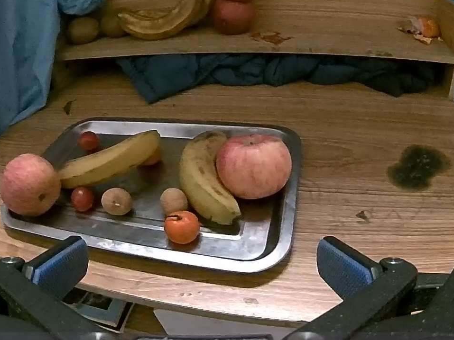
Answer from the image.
Along the image's horizontal, which way should someone push the red apple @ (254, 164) to move it toward the pomegranate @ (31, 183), left or right? -> left
Would a leftward swipe starting at the red apple, as seen by the camera, head toward the dark stain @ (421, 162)? -> no
Measuring horizontal pixel position from the image's left edge, is the pomegranate nearer to that edge than the dark stain? -> yes
